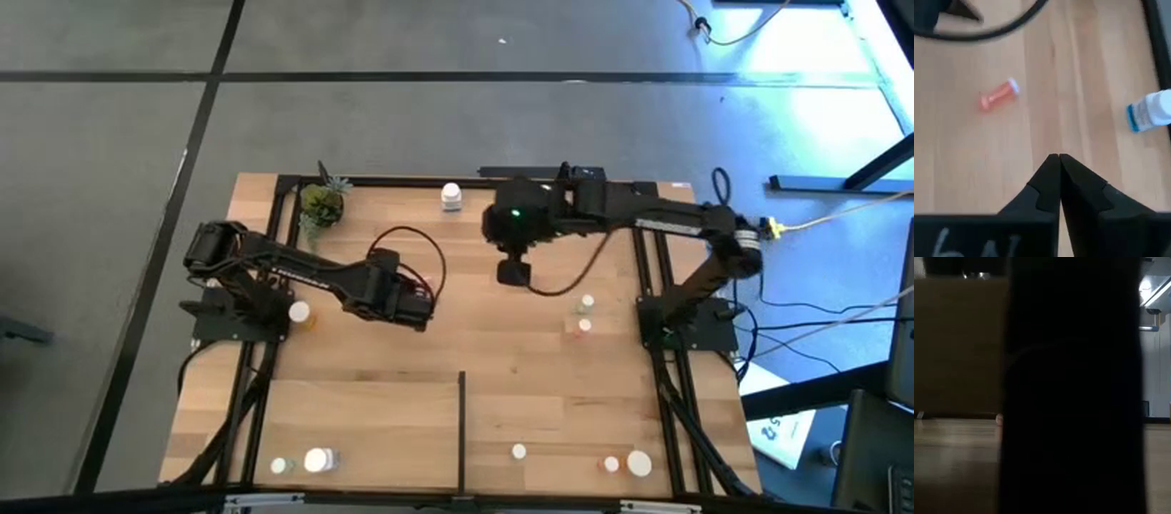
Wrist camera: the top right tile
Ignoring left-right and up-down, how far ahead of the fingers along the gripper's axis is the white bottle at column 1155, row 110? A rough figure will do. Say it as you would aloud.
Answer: Twenty-two centimetres
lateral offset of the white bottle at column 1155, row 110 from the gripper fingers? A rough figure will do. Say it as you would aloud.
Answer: Sixteen centimetres to the right
